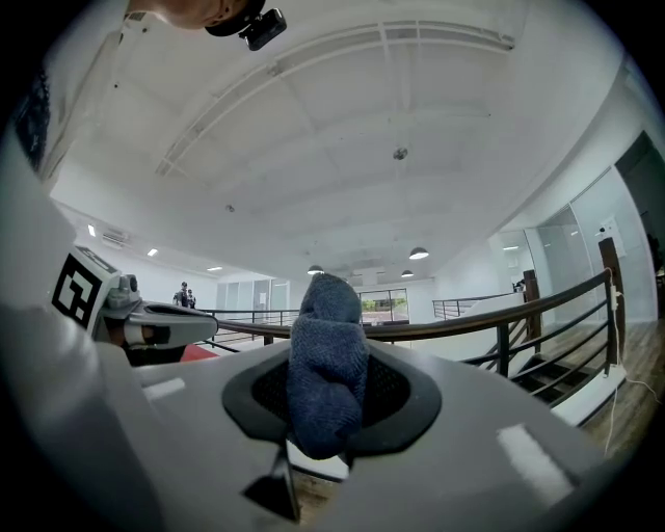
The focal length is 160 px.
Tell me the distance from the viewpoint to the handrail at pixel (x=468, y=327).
Around 56 cm.
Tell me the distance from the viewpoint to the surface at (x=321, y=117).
Around 173 cm.
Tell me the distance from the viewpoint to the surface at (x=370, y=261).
Around 706 cm.
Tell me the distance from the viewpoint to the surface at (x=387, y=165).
Around 265 cm.
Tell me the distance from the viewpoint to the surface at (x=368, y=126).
Around 183 cm.
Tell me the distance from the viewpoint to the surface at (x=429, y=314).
Around 691 cm.
